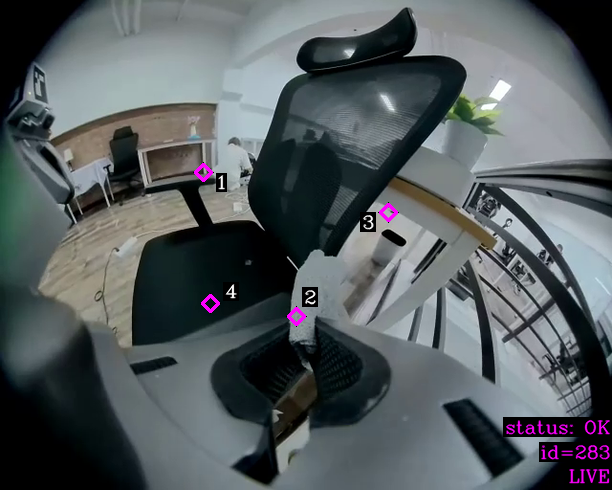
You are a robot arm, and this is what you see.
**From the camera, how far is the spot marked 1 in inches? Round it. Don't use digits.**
ninety-five inches

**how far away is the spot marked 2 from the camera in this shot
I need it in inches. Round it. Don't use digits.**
four inches

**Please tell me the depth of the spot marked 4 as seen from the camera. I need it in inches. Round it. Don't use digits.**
eleven inches

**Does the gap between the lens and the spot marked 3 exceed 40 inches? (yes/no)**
yes

